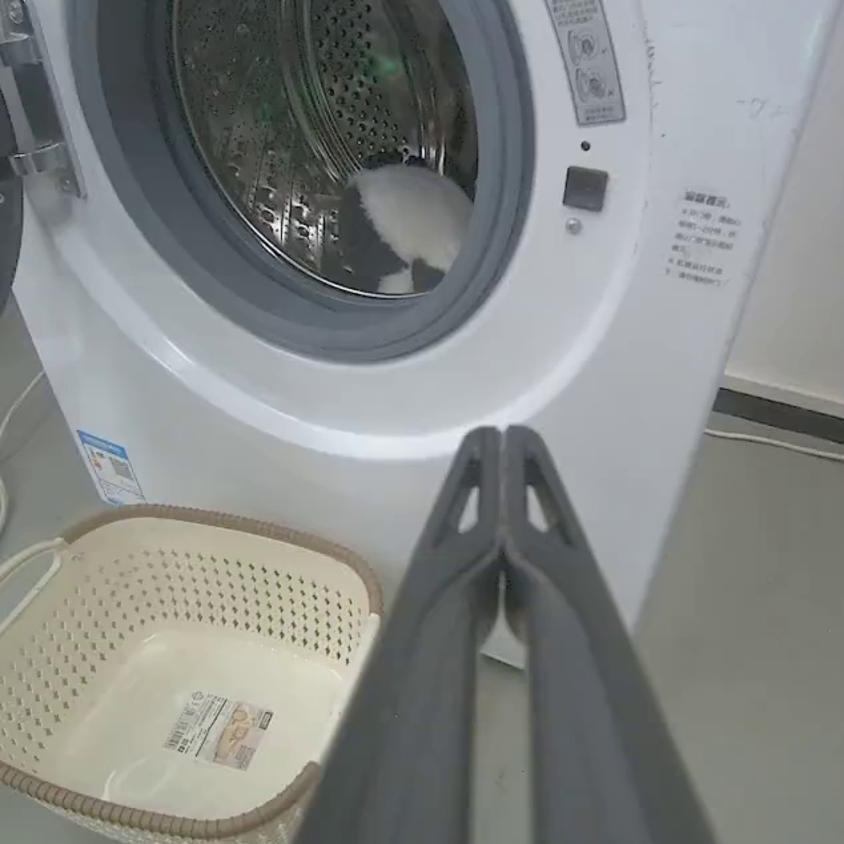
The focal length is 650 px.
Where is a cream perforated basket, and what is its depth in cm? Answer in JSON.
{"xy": [149, 695], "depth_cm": 60.5}
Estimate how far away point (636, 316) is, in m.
0.367
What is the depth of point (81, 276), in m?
0.541
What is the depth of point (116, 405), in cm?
62.8
